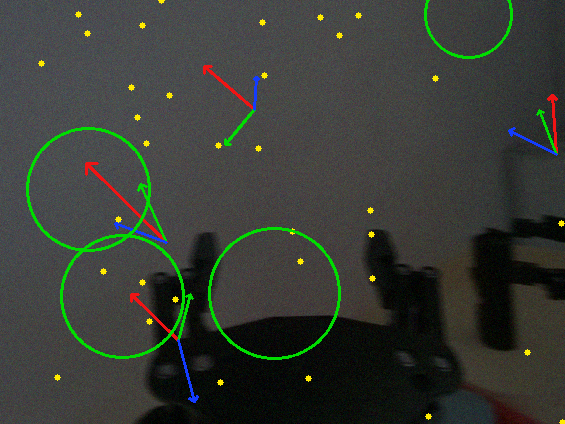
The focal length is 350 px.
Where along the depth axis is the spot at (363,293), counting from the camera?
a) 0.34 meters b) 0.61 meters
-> b
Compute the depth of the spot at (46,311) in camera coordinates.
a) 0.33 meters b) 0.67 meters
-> a
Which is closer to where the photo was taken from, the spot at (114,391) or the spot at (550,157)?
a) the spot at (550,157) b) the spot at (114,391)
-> b
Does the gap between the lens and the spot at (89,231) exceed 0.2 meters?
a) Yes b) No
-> a
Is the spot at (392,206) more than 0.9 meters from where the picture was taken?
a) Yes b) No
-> b
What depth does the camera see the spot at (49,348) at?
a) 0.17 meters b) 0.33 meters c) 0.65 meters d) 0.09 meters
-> b
